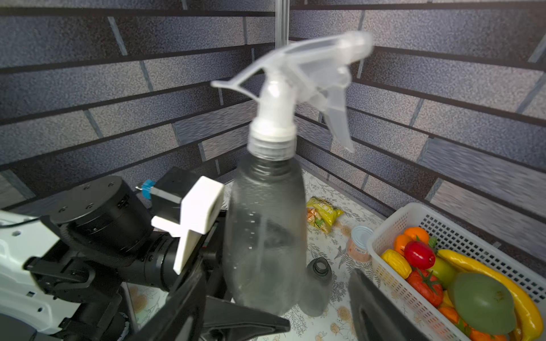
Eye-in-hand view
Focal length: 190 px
From the camera, how far is point (113, 101)? Reply in plain English. I'd estimate 487 millimeters.
From the camera, how far is point (482, 46)? Reply in plain English. I'd estimate 395 millimeters.
From the camera, how far is point (358, 274)? Reply in plain English. I'd estimate 90 millimeters.
From the camera, how far is point (52, 191)? Reply in plain English. I'd estimate 484 millimeters.
